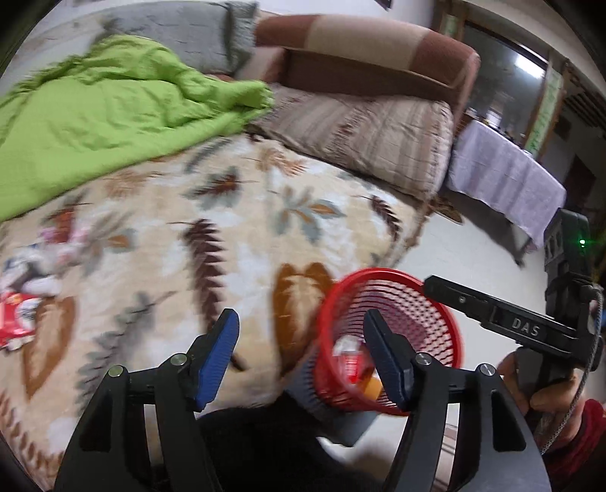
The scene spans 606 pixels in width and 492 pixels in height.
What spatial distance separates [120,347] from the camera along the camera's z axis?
0.575 ft

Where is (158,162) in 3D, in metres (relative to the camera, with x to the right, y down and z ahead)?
(-0.355, -0.224, 0.469)

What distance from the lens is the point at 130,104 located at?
436 millimetres

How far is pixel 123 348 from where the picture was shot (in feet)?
0.577

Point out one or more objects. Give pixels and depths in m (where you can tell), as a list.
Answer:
- leaf-patterned bedspread (227, 212): 0.365 m
- green blanket (102, 110)
- cloth-covered table (504, 178)

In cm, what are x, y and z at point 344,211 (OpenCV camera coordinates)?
(8.0, -7.6, 42.6)

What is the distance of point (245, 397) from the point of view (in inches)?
8.38

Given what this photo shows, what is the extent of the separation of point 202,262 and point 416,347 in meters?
0.352

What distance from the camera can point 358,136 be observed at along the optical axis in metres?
0.547

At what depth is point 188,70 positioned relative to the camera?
1.668 feet

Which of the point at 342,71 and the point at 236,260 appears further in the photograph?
the point at 342,71

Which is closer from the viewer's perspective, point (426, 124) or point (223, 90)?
point (426, 124)

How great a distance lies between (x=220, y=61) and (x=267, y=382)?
1079mm

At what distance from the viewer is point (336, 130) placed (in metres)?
0.578

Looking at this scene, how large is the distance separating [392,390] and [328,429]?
330mm

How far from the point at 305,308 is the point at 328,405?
0.192 m

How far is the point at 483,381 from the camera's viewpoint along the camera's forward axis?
0.181 ft
